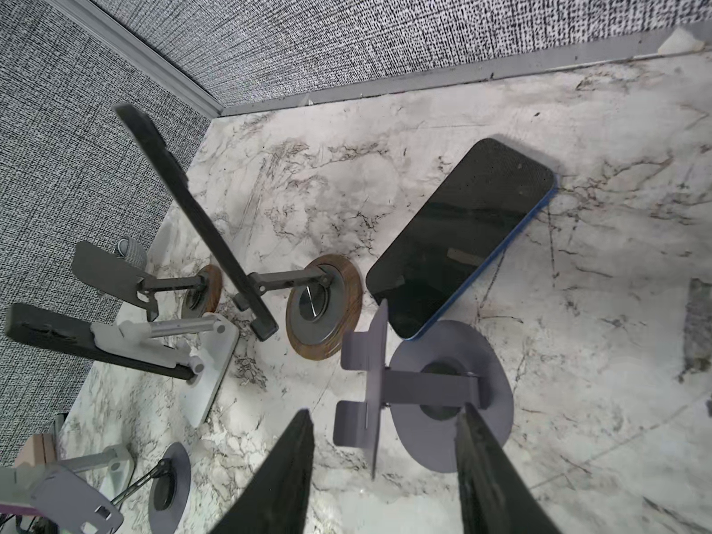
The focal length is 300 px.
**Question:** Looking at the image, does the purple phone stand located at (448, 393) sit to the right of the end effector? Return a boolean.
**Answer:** True

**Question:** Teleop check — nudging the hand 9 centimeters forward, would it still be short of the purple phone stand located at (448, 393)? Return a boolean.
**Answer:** False

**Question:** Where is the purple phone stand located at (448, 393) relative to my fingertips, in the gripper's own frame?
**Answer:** Right 4.4 centimeters / down 5.2 centimeters / forward 5.5 centimeters

